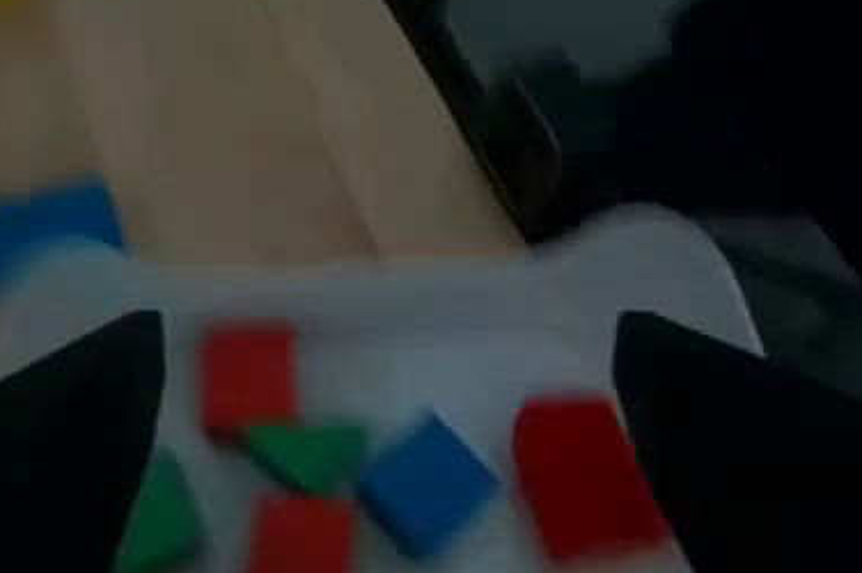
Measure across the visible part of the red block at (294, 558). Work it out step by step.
Actual size ≈ 2.6 cm
Opposite edges: (253, 553), (348, 565)
Size in pixels = √((348 − 253)² + (565 − 553)²) = 96 px
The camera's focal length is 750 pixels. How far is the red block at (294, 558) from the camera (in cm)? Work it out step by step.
Depth = focal length × actual size ÷ size in pixels = 750 × 2.6 ÷ 96 = 20.3 cm
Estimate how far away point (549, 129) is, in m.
0.255
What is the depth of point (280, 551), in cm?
19.9
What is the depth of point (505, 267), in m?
0.234
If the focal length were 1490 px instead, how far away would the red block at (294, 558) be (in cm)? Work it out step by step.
Depth = focal length × actual size ÷ size in pixels = 1490 × 2.6 ÷ 96 = 40.4 cm
